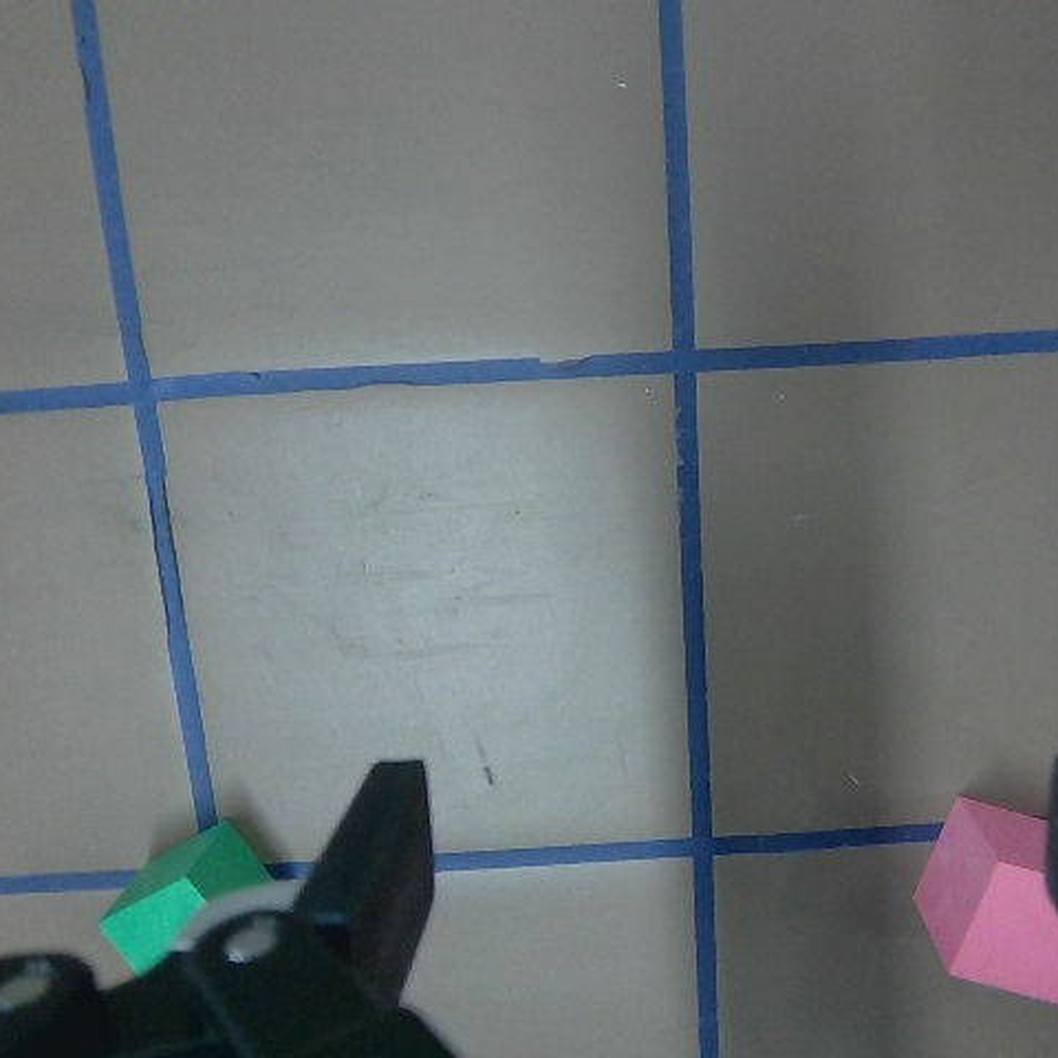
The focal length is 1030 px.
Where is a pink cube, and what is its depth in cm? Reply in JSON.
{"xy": [1001, 935], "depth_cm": 45.8}
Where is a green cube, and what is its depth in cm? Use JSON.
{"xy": [217, 865], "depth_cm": 47.7}
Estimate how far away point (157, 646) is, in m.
0.480
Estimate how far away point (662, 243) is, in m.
0.446
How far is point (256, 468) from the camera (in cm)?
46.3
